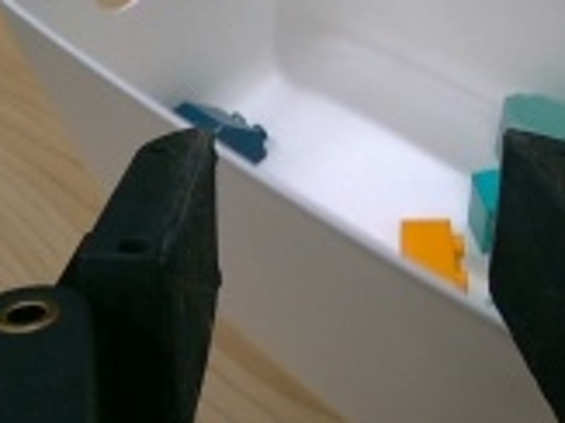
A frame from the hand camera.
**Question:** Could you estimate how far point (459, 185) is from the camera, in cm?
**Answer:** That's 33.3 centimeters.

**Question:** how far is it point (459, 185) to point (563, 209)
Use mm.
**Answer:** It's about 255 millimeters.

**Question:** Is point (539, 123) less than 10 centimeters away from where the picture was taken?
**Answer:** Nope

